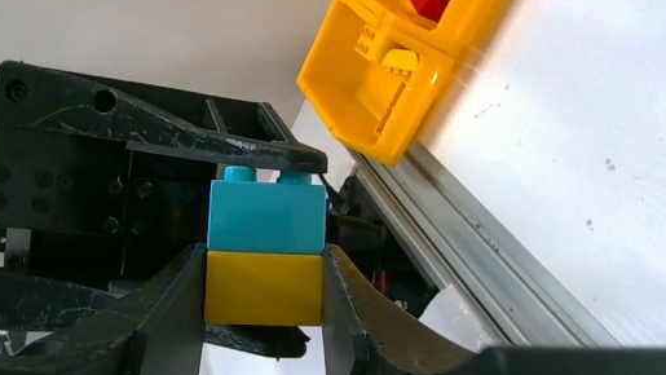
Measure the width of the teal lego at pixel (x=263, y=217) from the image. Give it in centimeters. 1.9cm
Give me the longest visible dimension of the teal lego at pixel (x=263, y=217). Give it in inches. 1.2in
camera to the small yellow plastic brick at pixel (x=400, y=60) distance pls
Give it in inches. 20.1in
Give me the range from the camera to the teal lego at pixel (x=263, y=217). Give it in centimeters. 13.9cm
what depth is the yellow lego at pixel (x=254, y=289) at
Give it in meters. 0.138m
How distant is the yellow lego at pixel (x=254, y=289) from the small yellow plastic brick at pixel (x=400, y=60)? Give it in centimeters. 42.5cm
